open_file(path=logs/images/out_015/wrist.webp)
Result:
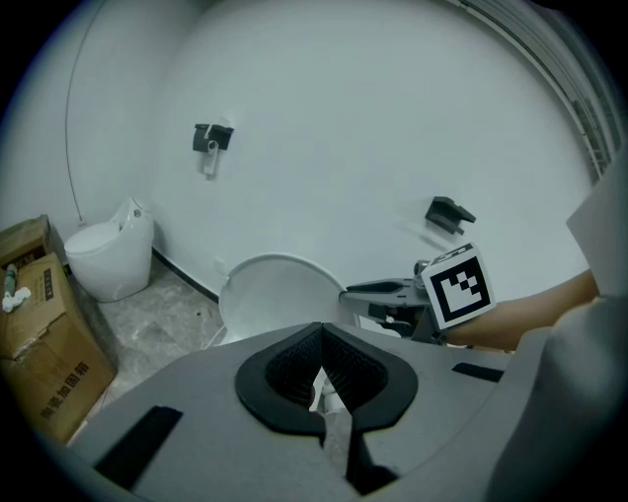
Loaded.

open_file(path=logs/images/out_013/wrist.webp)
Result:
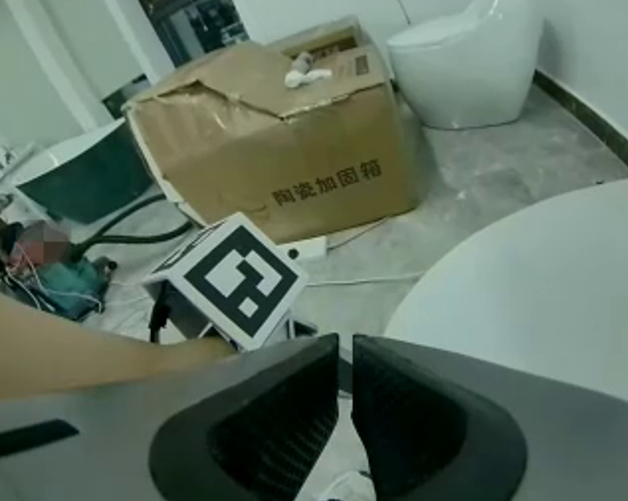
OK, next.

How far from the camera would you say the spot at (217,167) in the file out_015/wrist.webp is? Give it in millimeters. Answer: 640 millimeters, roughly.
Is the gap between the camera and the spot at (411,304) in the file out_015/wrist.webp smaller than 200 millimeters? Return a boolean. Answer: True
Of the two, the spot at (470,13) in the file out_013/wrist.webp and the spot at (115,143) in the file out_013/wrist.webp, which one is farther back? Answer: The spot at (115,143) in the file out_013/wrist.webp, it's more distant.
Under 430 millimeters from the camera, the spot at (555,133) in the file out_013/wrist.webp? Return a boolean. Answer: False
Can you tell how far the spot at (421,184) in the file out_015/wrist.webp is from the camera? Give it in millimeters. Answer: 476 millimeters from the camera.
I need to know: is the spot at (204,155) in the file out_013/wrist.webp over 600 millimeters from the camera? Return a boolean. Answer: True
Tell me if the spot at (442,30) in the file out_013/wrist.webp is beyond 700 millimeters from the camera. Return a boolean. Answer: True
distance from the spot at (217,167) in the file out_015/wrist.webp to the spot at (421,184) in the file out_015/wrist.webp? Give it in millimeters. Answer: Approximately 945 millimeters.
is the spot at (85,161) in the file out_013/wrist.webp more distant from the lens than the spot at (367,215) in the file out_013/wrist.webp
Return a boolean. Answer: True
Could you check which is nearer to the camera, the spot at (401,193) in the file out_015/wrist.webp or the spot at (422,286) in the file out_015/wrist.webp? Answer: The spot at (422,286) in the file out_015/wrist.webp is closer.
